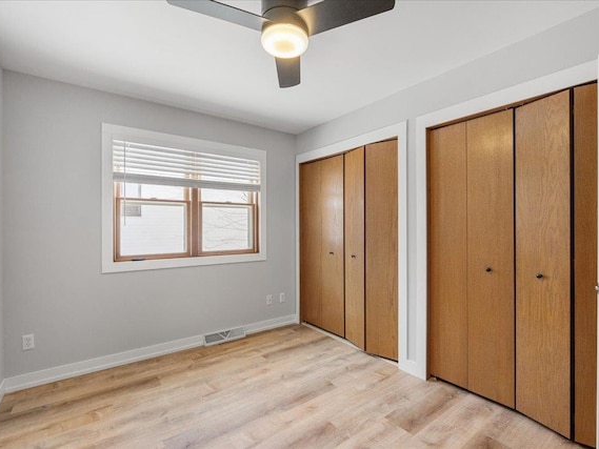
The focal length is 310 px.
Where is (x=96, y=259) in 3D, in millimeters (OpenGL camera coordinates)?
(-1826, -312, -2805)

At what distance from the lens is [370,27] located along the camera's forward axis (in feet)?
6.24

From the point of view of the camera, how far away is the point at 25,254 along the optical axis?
252 cm

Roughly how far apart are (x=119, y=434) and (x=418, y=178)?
2.82 metres

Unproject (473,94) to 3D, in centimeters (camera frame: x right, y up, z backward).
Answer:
(131, 98, -226)

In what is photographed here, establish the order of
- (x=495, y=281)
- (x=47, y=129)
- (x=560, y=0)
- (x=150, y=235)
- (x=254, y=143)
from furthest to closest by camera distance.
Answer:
(x=254, y=143), (x=150, y=235), (x=47, y=129), (x=495, y=281), (x=560, y=0)

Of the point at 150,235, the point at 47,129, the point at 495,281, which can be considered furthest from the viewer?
the point at 150,235

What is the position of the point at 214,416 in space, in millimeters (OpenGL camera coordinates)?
(-579, -1317, -2107)

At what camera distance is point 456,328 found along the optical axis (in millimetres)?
2402

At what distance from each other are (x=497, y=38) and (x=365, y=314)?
254 cm

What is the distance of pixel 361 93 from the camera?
2.85 meters

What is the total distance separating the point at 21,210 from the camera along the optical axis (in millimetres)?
2509

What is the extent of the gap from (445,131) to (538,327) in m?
1.56

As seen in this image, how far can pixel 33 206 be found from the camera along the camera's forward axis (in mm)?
2555

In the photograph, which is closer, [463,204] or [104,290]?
[463,204]

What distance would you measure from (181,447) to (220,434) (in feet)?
0.74

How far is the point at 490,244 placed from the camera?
2.20 m

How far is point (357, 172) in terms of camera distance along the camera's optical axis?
3218 mm

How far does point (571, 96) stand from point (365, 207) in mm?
1749

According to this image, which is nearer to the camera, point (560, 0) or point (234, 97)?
point (560, 0)

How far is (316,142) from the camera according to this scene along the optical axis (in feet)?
12.5

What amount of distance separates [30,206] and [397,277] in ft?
10.4

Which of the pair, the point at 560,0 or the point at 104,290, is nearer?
the point at 560,0
